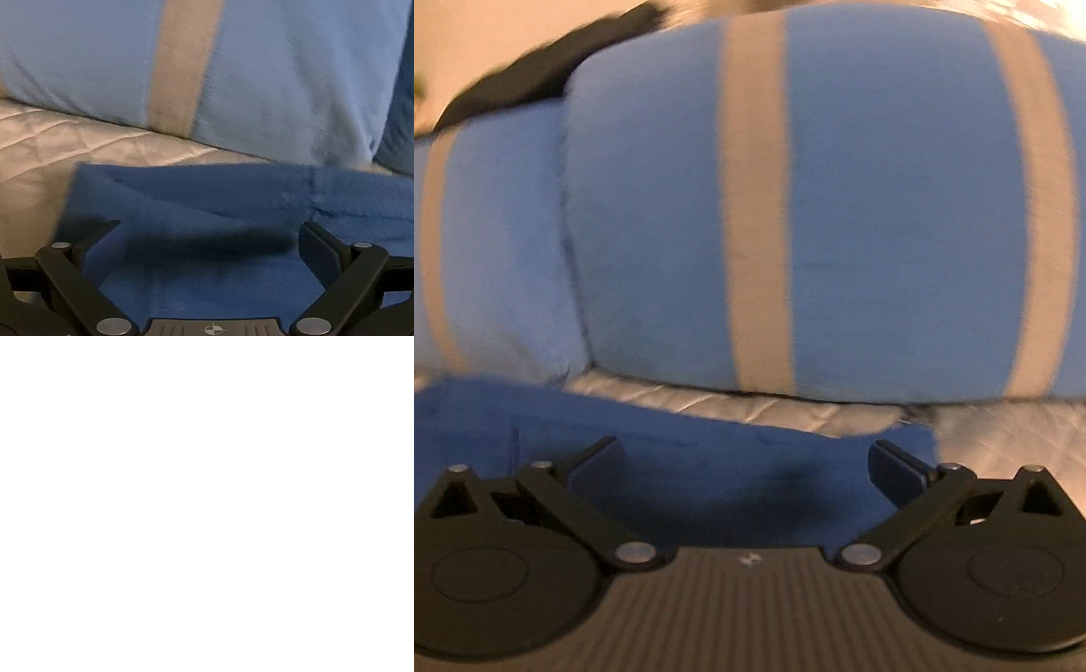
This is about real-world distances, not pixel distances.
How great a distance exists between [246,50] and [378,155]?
0.576 ft

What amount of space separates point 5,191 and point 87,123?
0.104 meters

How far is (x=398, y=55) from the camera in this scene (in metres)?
0.241

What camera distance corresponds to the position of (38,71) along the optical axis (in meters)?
0.260

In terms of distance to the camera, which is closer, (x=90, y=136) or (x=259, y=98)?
(x=259, y=98)

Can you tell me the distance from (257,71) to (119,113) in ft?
0.426

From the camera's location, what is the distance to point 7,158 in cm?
27.0

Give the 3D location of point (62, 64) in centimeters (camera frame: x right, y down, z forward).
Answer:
(-12.3, -8.6, 25.4)

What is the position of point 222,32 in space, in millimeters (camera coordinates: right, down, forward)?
(11, -99, 231)

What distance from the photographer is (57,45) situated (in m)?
0.243

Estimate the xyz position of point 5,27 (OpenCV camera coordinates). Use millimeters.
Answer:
(-174, -118, 231)

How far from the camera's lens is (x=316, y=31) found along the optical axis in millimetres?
225

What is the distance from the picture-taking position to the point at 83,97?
0.923 ft

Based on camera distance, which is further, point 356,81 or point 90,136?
point 90,136

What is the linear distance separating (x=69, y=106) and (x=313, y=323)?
11.37 inches

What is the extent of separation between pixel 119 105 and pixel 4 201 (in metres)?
0.132

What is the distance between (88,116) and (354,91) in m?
0.239

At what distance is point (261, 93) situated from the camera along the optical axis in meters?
0.254

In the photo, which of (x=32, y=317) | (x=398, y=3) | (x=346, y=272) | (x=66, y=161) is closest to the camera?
(x=32, y=317)

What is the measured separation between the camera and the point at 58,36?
23.7 cm

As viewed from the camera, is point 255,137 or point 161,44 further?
point 255,137

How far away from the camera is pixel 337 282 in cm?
7.7

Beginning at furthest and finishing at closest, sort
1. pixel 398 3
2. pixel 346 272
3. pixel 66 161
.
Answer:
1. pixel 66 161
2. pixel 398 3
3. pixel 346 272
